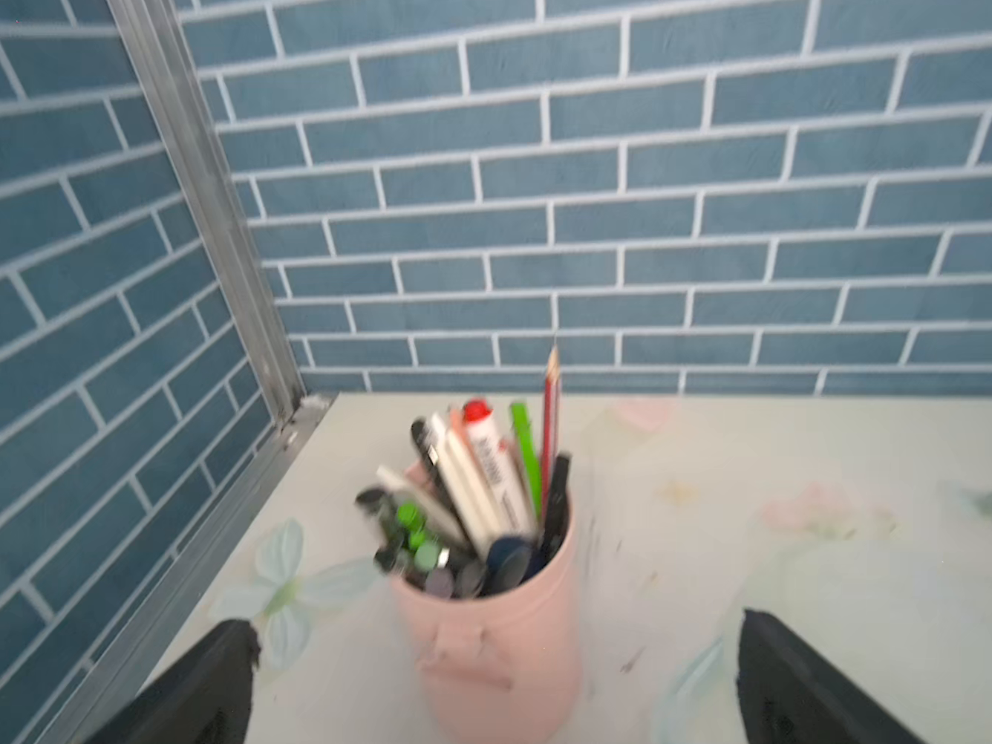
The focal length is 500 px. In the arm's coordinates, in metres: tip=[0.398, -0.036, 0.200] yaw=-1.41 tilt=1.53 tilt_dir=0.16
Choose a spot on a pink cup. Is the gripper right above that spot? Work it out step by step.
Pink cup: at (502, 665)
Going straight down, the gripper lands: below the image
Error right in the image ≈ -0.007 m
Error up in the image ≈ 0.063 m
Image right, in the arm's axes = (cos(yaw), sin(yaw)) = (cos(-1.41), sin(-1.41)) = (0.160, -0.987)
Image up, in the arm's axes = (-sin(yaw), cos(yaw)) = (0.987, 0.160)
Move = error right * image right + error up * image up = -0.007 * (0.160, -0.987) + 0.063 * (0.987, 0.160) = (0.061, 0.017) m
Goal = tip + move = (0.398, -0.036) + (0.061, 0.017) = (0.459, -0.019) m
Distance to move = sqrt(0.061^2 + 0.017^2) = 0.063 m
Lined up (within 0.02 m)? 0.063 >= 0.02, so no
